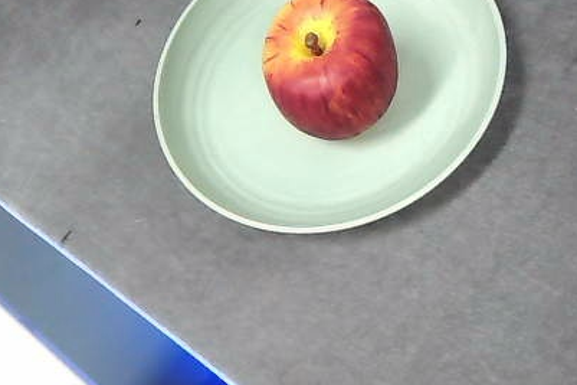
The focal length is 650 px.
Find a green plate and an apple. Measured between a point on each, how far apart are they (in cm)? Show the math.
Green plate: at (269, 176), depth ~ 38.4 cm
Apple: at (330, 62), depth ~ 32.4 cm
Gap in the image plane ~ 5.4 cm
Depth gap = 38.4 - 32.4 = 6.0 cm
Distance = sqrt(gap in the image plane**2 + depth gap**2) = sqrt(5.4**2 + 6.0**2) = 8.1 cm
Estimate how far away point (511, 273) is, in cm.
33.2
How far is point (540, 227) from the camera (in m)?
0.335
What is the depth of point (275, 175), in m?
0.384
